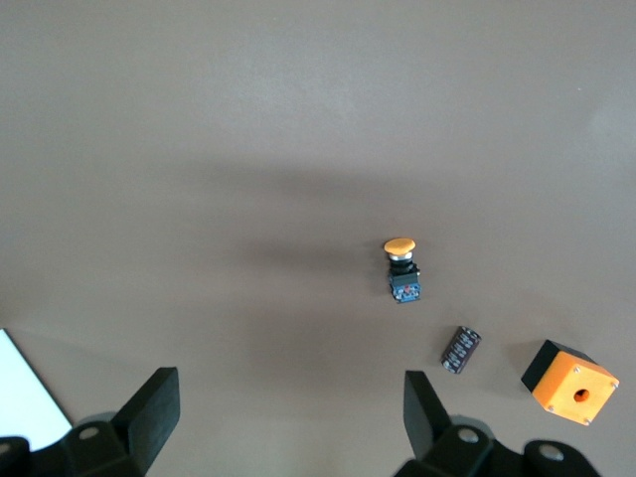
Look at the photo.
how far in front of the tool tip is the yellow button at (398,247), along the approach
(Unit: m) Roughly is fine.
0.32 m
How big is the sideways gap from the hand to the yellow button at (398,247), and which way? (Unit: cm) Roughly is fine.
11 cm to the right
